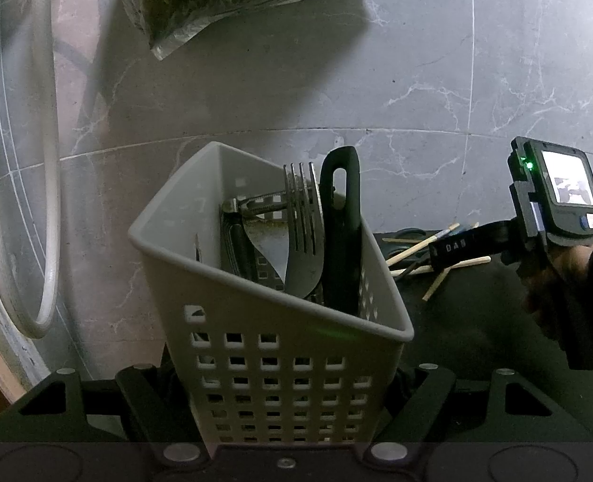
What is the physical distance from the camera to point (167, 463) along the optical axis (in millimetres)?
52

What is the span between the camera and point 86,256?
42.5 cm

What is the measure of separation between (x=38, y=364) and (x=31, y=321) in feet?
0.686

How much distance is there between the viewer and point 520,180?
216 millimetres

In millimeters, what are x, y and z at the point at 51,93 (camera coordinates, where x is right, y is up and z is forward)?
(-270, 169, 298)

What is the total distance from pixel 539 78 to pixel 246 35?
0.413 m

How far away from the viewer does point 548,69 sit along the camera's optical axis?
380 mm

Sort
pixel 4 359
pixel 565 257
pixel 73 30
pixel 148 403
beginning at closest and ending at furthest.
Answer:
pixel 148 403 → pixel 565 257 → pixel 73 30 → pixel 4 359

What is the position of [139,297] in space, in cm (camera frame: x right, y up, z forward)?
(-22.5, -7.9, 46.6)

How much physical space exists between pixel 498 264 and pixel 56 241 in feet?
1.775

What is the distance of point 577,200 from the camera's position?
20.9 cm

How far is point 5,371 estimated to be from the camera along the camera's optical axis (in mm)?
325

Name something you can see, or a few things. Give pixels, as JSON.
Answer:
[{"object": "grey basket", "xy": [273, 317]}]

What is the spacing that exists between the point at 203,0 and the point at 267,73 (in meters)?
0.152

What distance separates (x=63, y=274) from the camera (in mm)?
431

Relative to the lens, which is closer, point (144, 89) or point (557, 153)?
point (557, 153)

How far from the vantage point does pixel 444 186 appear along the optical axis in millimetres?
450

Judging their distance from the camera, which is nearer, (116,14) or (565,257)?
(565,257)
